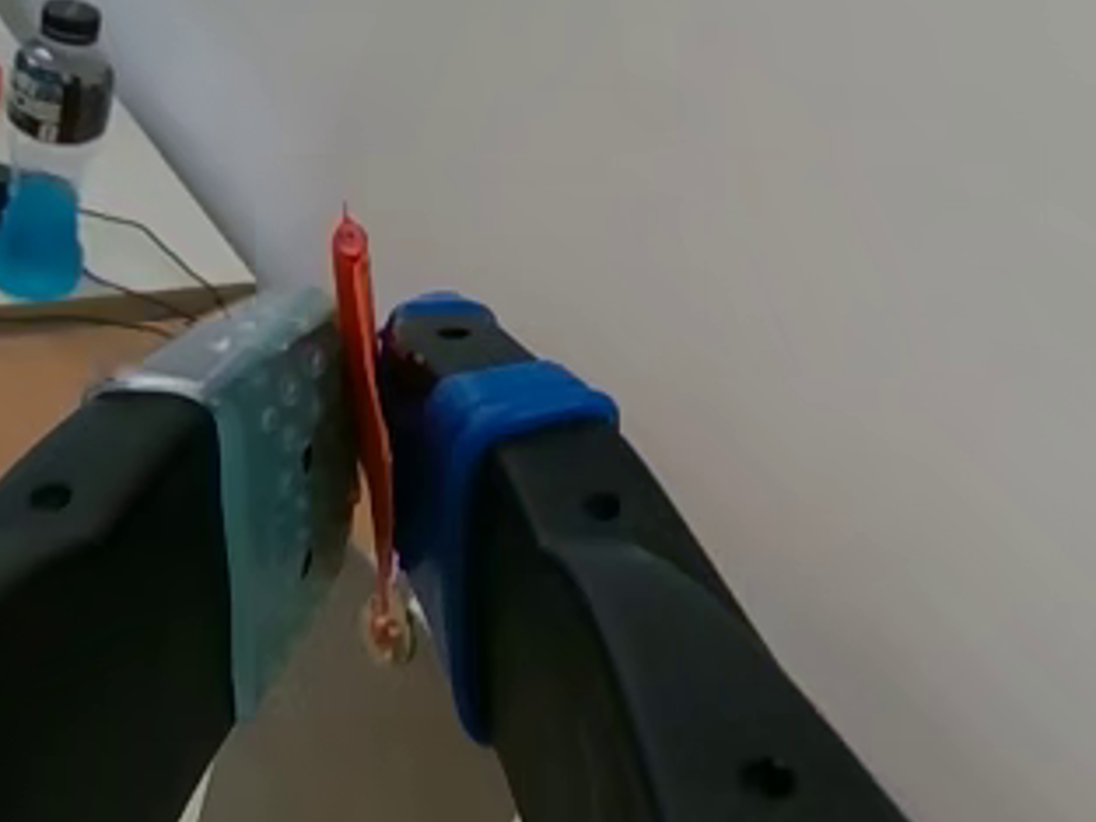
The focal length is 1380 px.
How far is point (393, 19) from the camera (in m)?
0.961
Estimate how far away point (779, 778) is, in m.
0.067
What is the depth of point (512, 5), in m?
0.862
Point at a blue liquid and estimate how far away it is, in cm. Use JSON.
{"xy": [40, 236], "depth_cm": 101.1}
